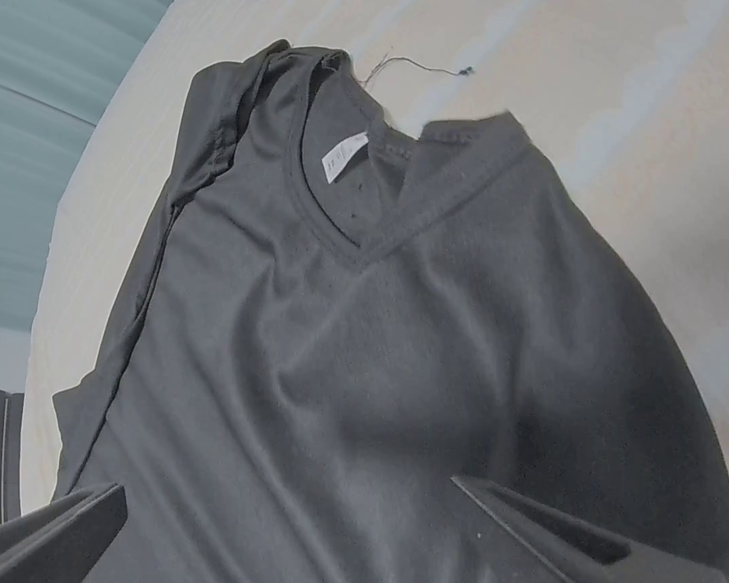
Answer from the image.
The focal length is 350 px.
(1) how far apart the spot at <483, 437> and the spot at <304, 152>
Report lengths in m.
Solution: 0.172 m
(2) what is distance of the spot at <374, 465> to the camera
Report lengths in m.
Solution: 0.124 m
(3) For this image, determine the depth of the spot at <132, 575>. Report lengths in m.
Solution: 0.185 m
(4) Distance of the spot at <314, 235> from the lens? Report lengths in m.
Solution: 0.175 m
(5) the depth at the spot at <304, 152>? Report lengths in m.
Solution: 0.198 m
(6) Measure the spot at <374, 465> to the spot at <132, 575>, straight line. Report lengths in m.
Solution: 0.249 m
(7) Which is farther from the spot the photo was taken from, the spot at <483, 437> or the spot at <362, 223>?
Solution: the spot at <362, 223>
